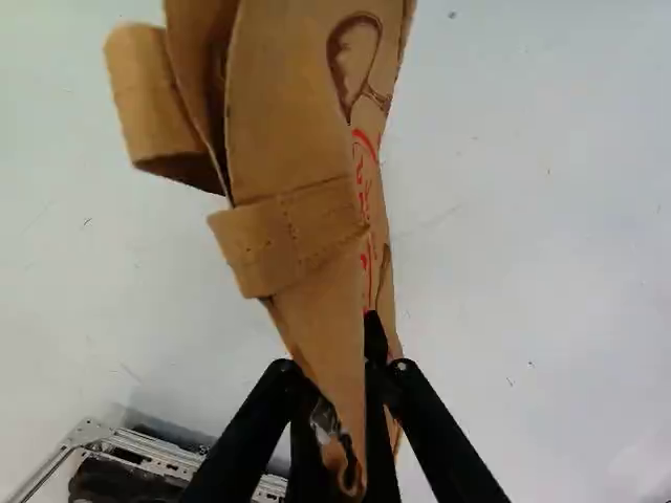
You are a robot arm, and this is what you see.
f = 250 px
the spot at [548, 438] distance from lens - 0.602 m
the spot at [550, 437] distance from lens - 0.601 m
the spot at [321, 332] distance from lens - 0.099 m
